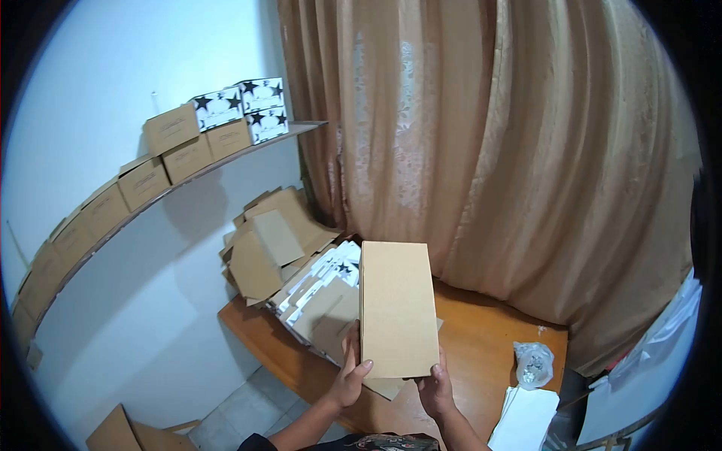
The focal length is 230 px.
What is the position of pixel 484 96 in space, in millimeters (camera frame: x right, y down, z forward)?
(332, -333, 454)

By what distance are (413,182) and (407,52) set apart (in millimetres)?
416

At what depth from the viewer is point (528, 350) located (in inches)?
24.33

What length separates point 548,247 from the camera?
0.559 m

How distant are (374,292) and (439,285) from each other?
0.666 meters

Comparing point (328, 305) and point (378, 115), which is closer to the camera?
point (378, 115)

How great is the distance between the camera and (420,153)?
670 millimetres

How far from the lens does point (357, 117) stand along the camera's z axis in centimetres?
71.2

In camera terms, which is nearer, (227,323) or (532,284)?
(532,284)

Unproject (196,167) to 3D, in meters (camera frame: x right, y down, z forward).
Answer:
(-0.441, -0.166, 0.523)

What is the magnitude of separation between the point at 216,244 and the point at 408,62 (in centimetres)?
102.5

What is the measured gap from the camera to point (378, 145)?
28.69 inches

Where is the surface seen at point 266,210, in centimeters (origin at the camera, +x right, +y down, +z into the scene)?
(-41.6, -7.5, 103.9)

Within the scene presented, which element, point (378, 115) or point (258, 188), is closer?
point (378, 115)

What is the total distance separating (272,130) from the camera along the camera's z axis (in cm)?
67.2

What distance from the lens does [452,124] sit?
554mm

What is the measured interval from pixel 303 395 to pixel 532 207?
98.0cm

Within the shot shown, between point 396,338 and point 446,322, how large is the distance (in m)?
0.598

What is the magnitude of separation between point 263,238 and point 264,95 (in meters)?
0.593

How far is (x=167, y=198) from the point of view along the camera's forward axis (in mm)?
656

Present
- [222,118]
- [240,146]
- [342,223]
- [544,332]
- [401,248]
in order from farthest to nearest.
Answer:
1. [342,223]
2. [544,332]
3. [240,146]
4. [222,118]
5. [401,248]

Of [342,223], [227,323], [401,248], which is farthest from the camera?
[342,223]

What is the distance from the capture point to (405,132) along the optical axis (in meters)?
0.642
